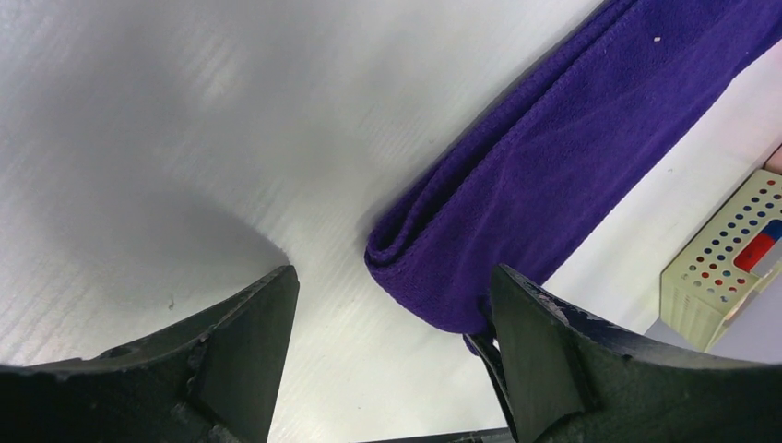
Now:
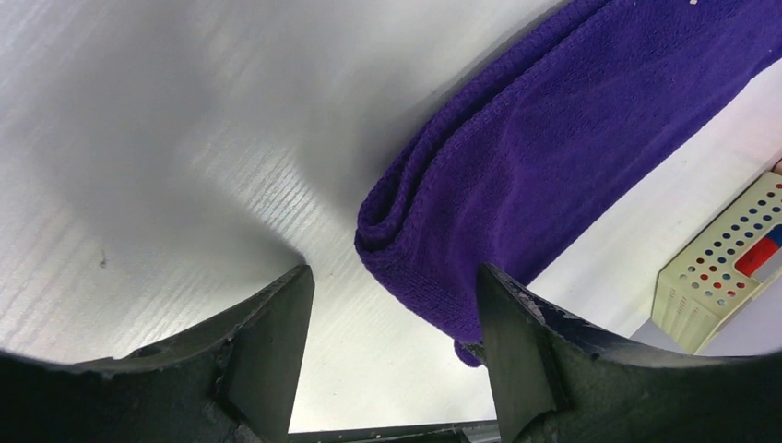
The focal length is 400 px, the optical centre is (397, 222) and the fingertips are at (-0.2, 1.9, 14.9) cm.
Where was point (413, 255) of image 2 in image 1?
[421, 272]
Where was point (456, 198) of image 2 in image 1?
[466, 228]
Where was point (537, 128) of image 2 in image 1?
[533, 159]
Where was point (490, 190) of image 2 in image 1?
[493, 216]
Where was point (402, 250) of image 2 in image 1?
[409, 274]
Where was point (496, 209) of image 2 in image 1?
[498, 228]
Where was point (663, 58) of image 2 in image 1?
[638, 87]
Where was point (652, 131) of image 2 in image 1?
[641, 141]
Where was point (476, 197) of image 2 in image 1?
[483, 224]
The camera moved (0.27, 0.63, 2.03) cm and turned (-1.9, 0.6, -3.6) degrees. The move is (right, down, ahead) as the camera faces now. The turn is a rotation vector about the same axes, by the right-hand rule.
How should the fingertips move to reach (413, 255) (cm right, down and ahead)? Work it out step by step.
Match in image 1: (421, 272)
Lens distortion: small
Without the rotation = (421, 272) rotated by (1.9, -0.6, 3.6) degrees = (414, 260)
Shift in y = 260 - 255 = 5 px, too small to triangulate
Estimated depth ~ 15.5 cm
Right of the camera = (x - centre x) * depth / focal length = (413 - 397) * 15.5 / 400 = 0.6 cm
Down from the camera = (y - centre y) * depth / focal length = (255 - 222) * 15.5 / 400 = 1.3 cm
Offset = (right, down, depth) - fingertips = (0.6, 1.3, 15.5) - (-0.2, 1.9, 14.9) = (0.8, -0.6, 0.6) cm
Would the fingertips close on that exact spot? maybe
